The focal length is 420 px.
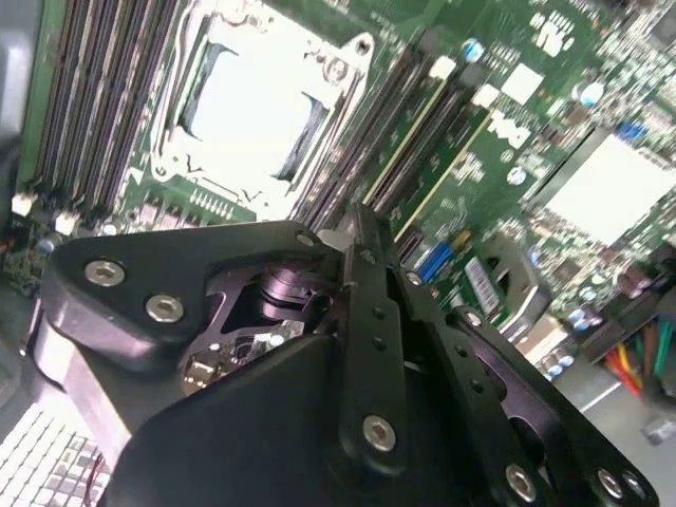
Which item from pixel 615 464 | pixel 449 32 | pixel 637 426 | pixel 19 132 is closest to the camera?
pixel 615 464

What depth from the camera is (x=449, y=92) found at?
175 mm

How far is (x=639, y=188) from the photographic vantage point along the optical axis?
19.0 cm

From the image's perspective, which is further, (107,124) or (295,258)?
(107,124)

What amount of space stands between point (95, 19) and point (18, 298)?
166 millimetres

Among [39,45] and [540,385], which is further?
[39,45]

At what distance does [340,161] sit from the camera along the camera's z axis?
19.5 centimetres

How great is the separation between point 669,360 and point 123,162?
284mm

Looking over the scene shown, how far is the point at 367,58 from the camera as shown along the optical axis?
0.564 ft

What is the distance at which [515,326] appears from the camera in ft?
0.515

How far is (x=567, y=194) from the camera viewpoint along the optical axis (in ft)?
0.636

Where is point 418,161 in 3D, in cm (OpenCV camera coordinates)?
(3.8, -4.1, 19.2)

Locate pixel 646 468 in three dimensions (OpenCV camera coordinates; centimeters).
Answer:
(15.2, 10.7, 20.2)

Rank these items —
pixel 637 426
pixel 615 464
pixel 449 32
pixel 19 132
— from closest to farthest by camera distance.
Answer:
pixel 615 464 < pixel 449 32 < pixel 19 132 < pixel 637 426

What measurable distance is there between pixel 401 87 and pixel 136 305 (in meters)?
0.146

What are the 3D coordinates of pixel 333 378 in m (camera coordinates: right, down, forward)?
(-0.001, 0.024, 0.077)

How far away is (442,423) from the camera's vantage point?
0.269 ft

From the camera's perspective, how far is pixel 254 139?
0.186 m

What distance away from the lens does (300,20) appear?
0.166 m

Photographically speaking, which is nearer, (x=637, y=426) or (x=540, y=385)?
(x=540, y=385)

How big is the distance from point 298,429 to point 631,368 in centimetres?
22.1

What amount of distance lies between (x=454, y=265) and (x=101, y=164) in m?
0.177

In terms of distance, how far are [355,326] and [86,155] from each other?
0.174 m
